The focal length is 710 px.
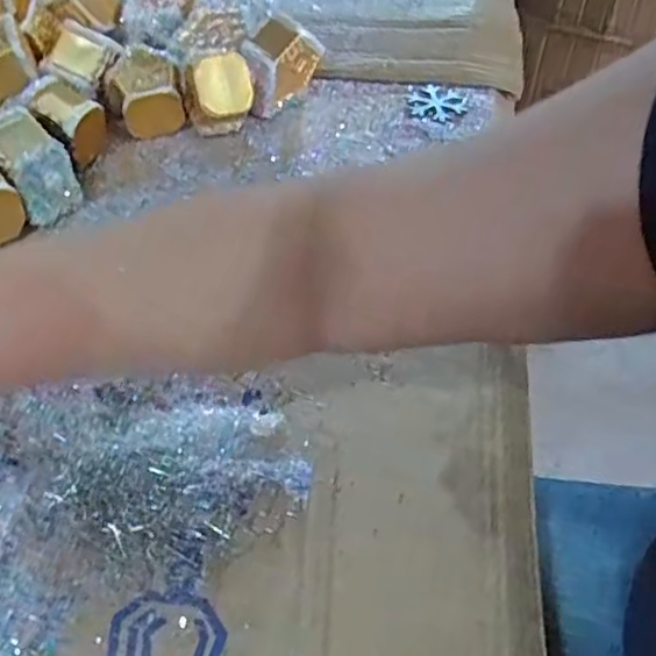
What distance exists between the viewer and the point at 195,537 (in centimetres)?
38.8

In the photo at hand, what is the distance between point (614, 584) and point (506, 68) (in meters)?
0.47

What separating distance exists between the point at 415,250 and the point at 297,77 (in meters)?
0.41

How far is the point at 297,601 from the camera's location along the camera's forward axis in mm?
366

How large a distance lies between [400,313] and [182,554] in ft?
0.60

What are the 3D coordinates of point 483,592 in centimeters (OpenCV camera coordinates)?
(7.9, 13.5, 37.2)

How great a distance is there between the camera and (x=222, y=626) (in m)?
0.36

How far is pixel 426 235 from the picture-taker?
0.28 m

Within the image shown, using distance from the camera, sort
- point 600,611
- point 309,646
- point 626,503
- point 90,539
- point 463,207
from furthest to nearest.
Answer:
point 626,503
point 600,611
point 90,539
point 309,646
point 463,207

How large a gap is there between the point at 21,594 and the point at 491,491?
0.26 meters

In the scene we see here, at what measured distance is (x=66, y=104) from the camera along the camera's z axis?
1.900 ft

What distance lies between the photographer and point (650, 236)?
227mm

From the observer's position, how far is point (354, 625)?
1.179 feet

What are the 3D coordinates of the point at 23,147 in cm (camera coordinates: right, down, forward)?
(-22.9, -13.6, 52.9)

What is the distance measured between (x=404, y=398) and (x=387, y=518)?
0.08m

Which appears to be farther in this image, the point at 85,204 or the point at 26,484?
the point at 85,204

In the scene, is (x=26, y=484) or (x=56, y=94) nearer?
(x=26, y=484)

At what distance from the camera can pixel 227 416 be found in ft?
1.42

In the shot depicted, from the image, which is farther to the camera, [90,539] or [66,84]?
[66,84]

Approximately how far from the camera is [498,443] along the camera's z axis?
432 millimetres

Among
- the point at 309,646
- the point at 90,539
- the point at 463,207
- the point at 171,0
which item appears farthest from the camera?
the point at 171,0

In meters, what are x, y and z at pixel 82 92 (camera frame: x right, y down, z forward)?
(-0.208, -0.200, 0.595)

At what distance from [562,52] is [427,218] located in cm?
103.0
